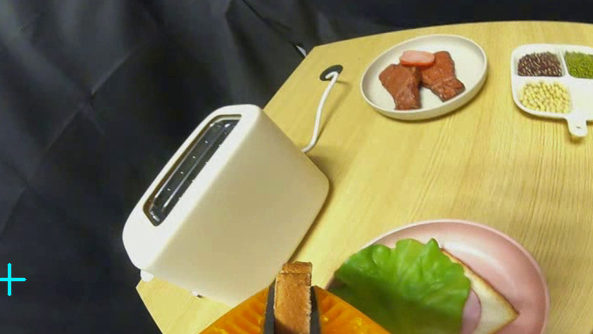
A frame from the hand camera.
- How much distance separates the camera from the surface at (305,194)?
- Approx. 34.1 centimetres
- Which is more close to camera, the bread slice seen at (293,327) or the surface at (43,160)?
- The bread slice seen at (293,327)
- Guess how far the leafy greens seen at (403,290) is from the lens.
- Approx. 22.3 centimetres
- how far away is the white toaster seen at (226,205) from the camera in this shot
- Approx. 27.0 centimetres
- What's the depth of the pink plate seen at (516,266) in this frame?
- Approx. 17.4 centimetres
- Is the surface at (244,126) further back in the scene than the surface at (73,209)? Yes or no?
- No
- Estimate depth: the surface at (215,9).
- Approx. 85.4 centimetres
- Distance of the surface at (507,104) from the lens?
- Approx. 30.0 centimetres
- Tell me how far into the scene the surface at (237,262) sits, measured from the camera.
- Approx. 28.8 centimetres
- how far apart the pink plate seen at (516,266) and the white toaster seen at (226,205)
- Approx. 25.9 centimetres
